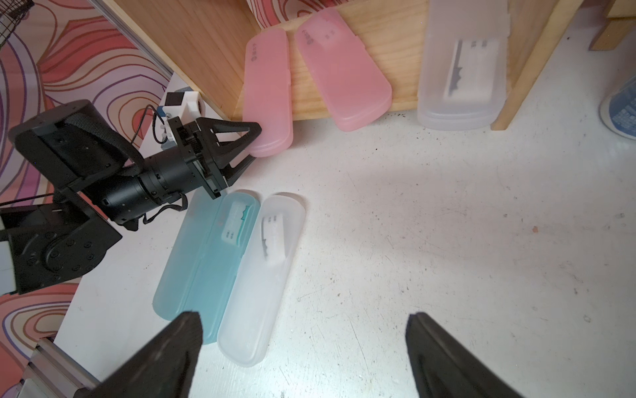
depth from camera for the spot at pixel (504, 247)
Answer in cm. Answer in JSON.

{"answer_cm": 23.7}

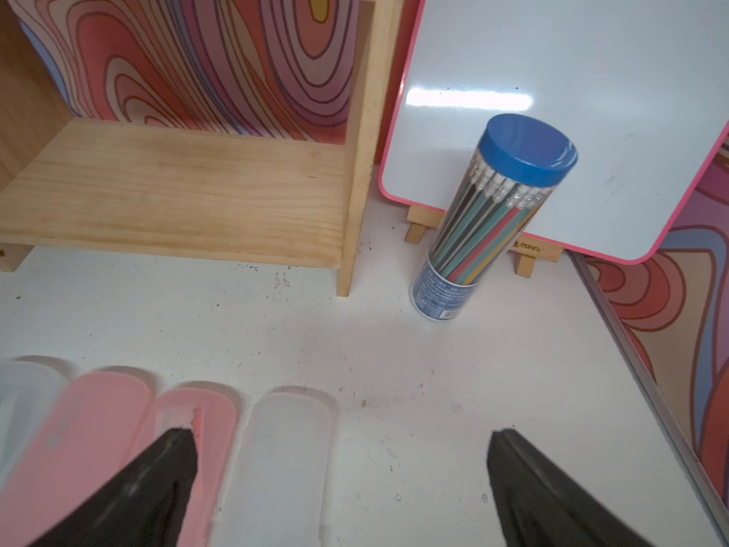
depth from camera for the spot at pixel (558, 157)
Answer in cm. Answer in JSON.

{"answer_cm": 22.5}

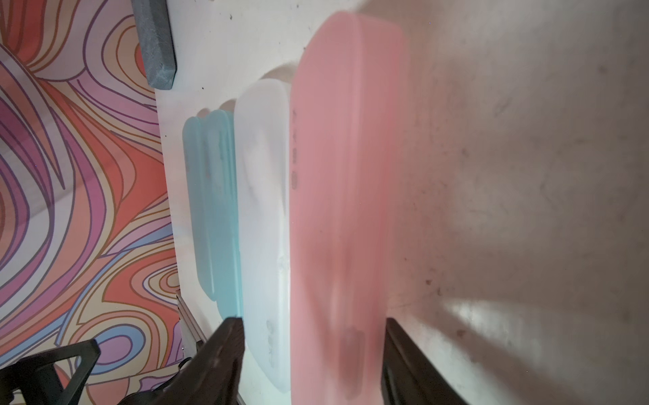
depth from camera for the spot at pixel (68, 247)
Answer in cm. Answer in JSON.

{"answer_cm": 47.2}

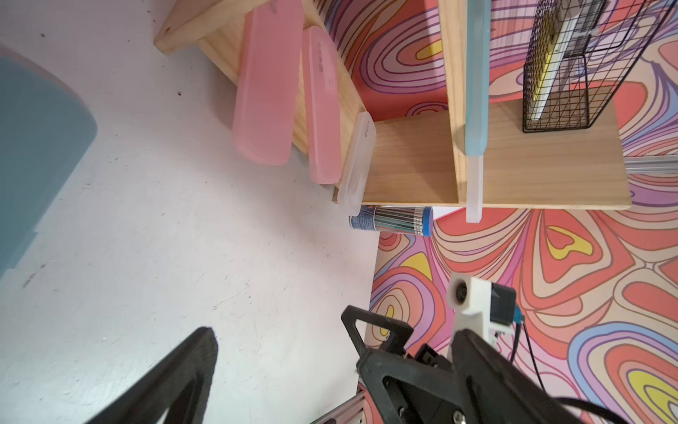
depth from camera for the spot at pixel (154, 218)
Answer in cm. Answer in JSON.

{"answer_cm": 24.5}

